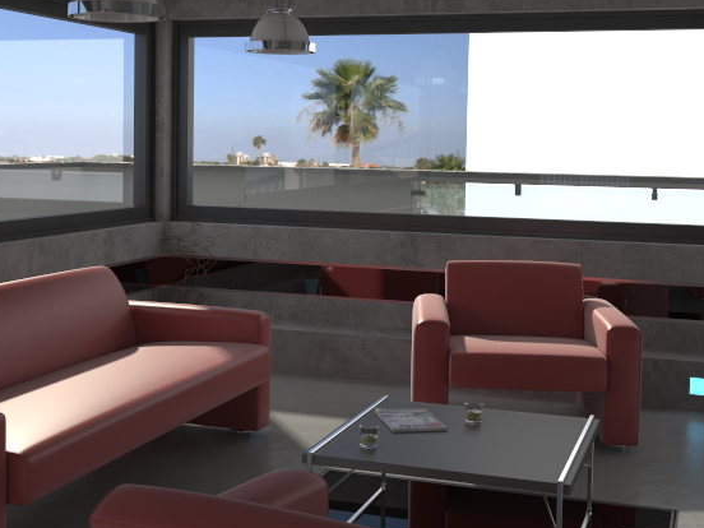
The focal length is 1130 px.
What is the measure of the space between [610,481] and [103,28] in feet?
14.8

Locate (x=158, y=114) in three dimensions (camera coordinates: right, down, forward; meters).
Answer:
(-1.43, -1.11, 8.29)

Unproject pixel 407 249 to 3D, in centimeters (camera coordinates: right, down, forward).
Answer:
(38, -10, 780)

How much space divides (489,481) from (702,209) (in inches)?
154

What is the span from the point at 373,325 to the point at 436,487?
2704 millimetres

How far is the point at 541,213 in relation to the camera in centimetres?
768

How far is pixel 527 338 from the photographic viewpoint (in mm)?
6404

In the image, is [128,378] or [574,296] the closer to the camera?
[128,378]

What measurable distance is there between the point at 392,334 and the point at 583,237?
142 centimetres

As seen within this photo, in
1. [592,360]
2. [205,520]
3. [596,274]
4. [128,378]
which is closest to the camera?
[205,520]

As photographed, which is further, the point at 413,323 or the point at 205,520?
the point at 413,323

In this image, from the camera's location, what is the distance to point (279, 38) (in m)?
6.05

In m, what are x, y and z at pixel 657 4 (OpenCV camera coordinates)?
(1.93, -1.64, 7.13)

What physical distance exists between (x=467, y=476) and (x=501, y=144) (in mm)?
4000

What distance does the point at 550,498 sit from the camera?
521 centimetres

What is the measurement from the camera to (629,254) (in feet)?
24.1

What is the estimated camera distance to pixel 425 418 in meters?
4.80

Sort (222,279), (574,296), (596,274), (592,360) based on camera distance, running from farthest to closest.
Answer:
1. (222,279)
2. (596,274)
3. (574,296)
4. (592,360)

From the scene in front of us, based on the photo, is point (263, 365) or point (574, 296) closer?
point (263, 365)

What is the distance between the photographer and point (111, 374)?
516 centimetres

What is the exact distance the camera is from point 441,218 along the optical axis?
25.7 ft

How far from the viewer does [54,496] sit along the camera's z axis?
5034mm

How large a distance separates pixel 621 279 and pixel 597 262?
0.62 ft
